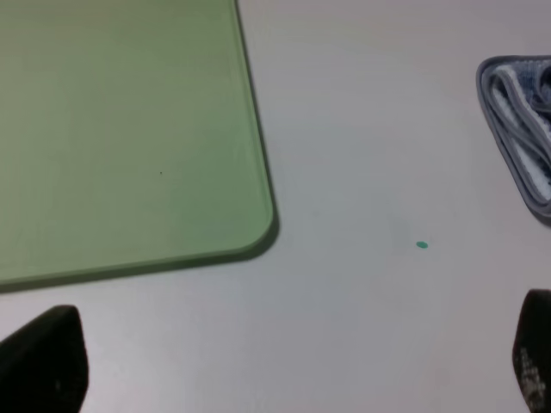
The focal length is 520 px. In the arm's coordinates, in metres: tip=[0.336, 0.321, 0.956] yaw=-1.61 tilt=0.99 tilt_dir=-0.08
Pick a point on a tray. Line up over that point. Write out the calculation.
Tray: pixel (120, 130)
Going straight down, the gripper lands: below the picture
Offset right in the picture ~ -0.123 m
Offset up in the picture ~ 0.261 m
Picture right, in the arm's axes = (cos(yaw), sin(yaw)) = (cos(-1.61), sin(-1.61)) = (-0.039, -0.999)
Picture up, in the arm's axes = (-sin(yaw), cos(yaw)) = (0.999, -0.039)
Move = offset right * picture right + offset up * picture up = -0.123 * (-0.039, -0.999) + 0.261 * (0.999, -0.039) = (0.266, 0.113) m
Goal = tip + move = (0.336, 0.321) + (0.266, 0.113) = (0.602, 0.434) m
Length of the move = sqrt(0.266**2 + 0.113**2) = 0.289 m
Lined up before the move (within 0.02 m)? 0.289 >= 0.02, so no
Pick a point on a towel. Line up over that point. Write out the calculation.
Towel: pixel (520, 120)
Going straight down, the gripper lands: below the picture
Offset right in the picture ~ 0.208 m
Offset up in the picture ~ 0.255 m
Picture right, in the arm's axes = (cos(yaw), sin(yaw)) = (cos(-1.61), sin(-1.61)) = (-0.039, -0.999)
Picture up, in the arm's axes = (-sin(yaw), cos(yaw)) = (0.999, -0.039)
Move = offset right * picture right + offset up * picture up = 0.208 * (-0.039, -0.999) + 0.255 * (0.999, -0.039) = (0.247, -0.218) m
Goal = tip + move = (0.336, 0.321) + (0.247, -0.218) = (0.583, 0.103) m
Length of the move = sqrt(0.247**2 + (-0.218)**2) = 0.329 m
Lined up before the move (within 0.02 m)? 0.329 >= 0.02, so no
